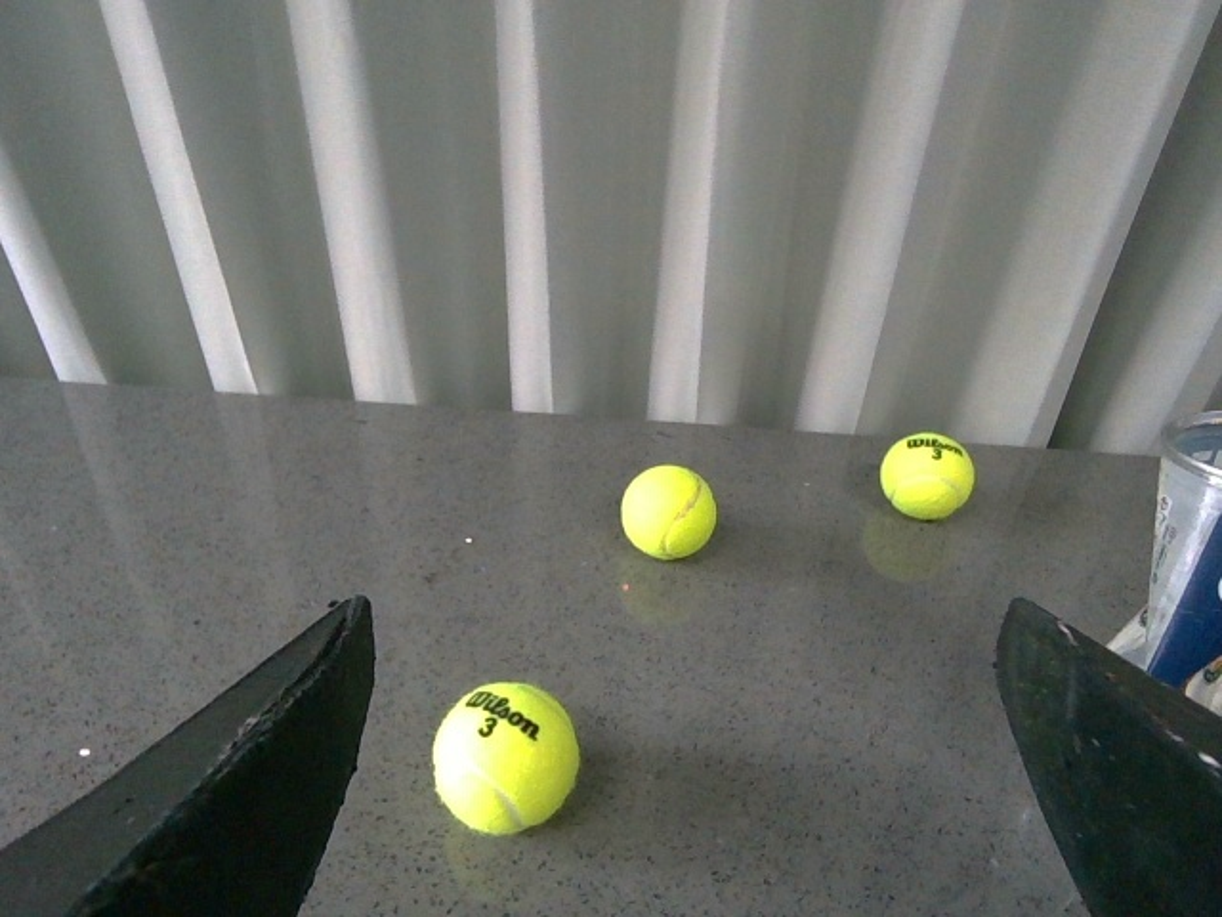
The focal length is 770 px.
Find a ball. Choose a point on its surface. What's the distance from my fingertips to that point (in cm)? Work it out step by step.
Where the fingertips would meet: pixel (677, 631), depth: about 10.2 cm
Ball: pixel (506, 755), depth: about 33.1 cm
Forward = object depth - fingertip depth = 33.1 - 10.2 = 22.9 cm
Right of the fingertips: about -5.4 cm
Down from the fingertips: about 10.3 cm
Straight-line distance = sqrt(forward^2 + right^2 + down^2) = sqrt(22.9^2 + (-5.4)^2 + 10.3^2) = 25.7 cm
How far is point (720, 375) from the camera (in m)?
0.703
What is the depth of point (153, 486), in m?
0.592
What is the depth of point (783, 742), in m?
0.415
